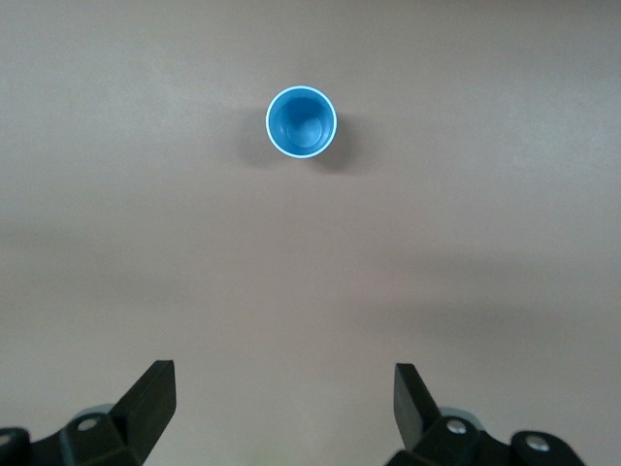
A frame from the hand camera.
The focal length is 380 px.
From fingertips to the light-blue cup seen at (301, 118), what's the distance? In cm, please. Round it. 41cm.
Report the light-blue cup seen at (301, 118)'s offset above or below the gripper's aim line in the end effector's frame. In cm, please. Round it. Up 18cm.
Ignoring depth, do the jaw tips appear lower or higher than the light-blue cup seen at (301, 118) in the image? Lower.
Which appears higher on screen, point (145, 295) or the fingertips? Point (145, 295).
